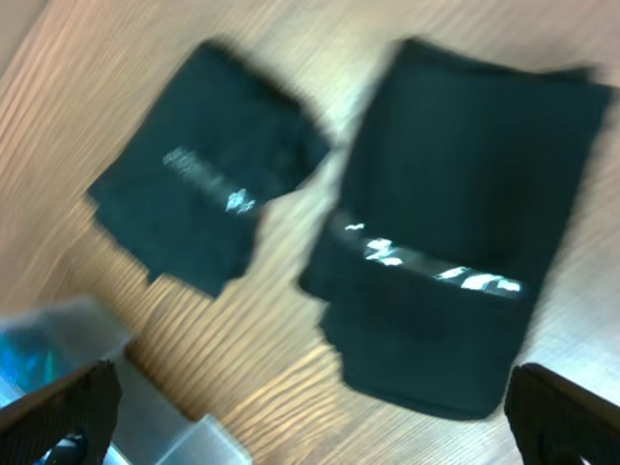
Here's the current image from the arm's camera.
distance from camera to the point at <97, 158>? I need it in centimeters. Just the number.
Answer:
38.2
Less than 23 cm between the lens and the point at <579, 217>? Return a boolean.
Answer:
False
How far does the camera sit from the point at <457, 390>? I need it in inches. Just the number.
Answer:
11.8
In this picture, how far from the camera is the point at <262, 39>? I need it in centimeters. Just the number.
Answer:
32.5
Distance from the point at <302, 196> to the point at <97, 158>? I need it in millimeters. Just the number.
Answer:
197
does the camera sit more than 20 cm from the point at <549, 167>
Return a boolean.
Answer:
True
